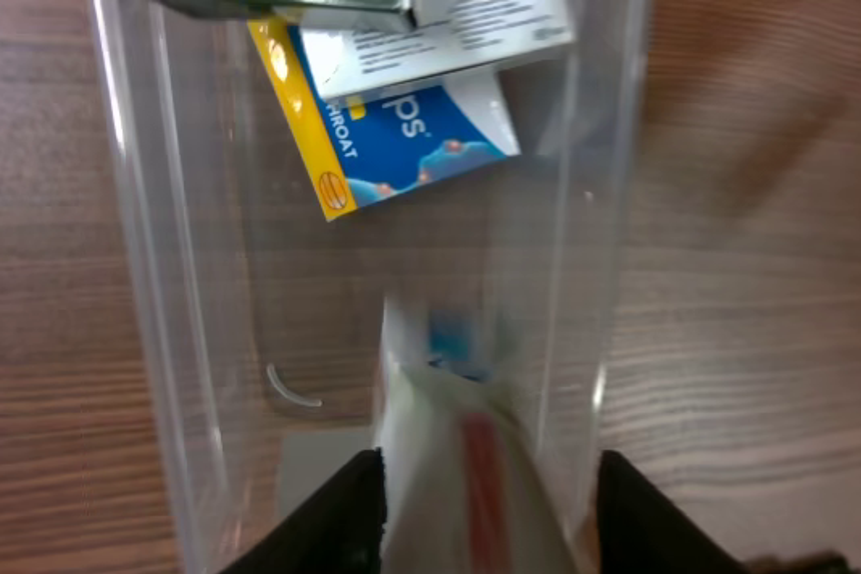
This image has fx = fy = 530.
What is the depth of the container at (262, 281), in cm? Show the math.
Physical size ≈ 22.3 cm
Edges: (136, 289), (613, 289)
Size in the image = 613 − 136 = 477 px
Depth = focal length × physical size ÷ size in the image = 530 × 22.3 ÷ 477 = 24.8 cm
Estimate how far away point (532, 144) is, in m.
0.249
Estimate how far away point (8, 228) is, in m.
0.199
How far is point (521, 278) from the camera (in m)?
0.265
